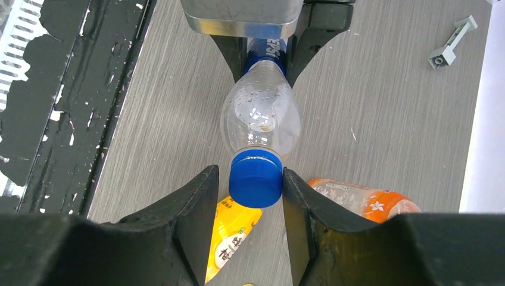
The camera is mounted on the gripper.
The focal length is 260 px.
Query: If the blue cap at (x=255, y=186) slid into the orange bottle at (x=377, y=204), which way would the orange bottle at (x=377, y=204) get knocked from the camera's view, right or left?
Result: Right
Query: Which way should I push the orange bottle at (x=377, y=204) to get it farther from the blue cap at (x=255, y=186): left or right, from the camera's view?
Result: Right
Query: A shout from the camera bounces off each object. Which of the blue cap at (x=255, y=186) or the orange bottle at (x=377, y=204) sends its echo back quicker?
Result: The blue cap
